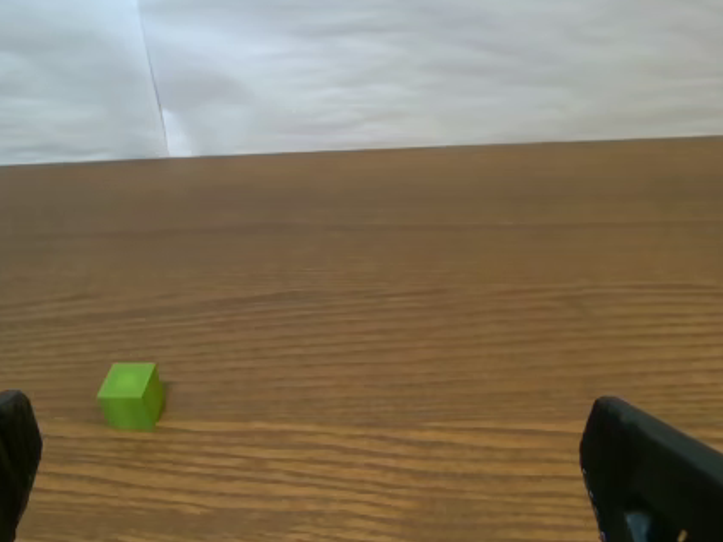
Operator: Do we move right or left to line up with the green cube?
Robot: Left.
Operator: How far forward, along the gripper's axis, is the green cube from the tips of the jaws?
Robot: 13.9 cm.
